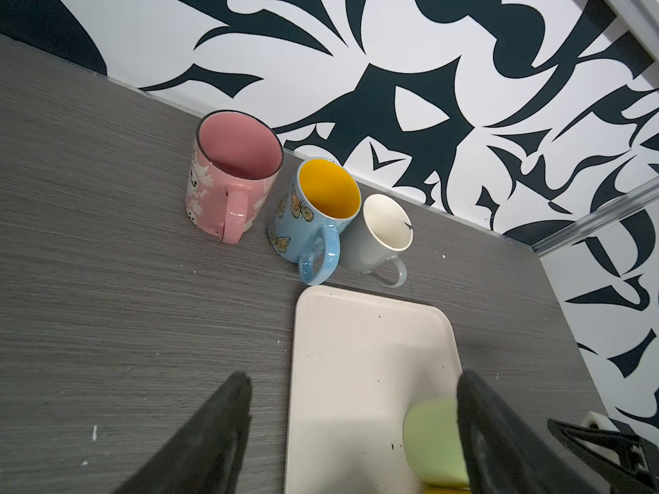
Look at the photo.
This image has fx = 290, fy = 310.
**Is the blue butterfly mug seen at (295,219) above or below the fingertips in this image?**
Above

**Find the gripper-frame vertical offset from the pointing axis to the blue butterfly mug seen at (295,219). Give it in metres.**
down 0.054

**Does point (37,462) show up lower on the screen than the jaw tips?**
Yes

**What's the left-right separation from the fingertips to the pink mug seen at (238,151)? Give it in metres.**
left 0.129

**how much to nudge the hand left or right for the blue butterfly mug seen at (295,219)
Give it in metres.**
left 0.060

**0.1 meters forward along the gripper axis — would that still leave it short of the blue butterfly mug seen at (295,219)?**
Yes

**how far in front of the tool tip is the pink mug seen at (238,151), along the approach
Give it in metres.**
0.278

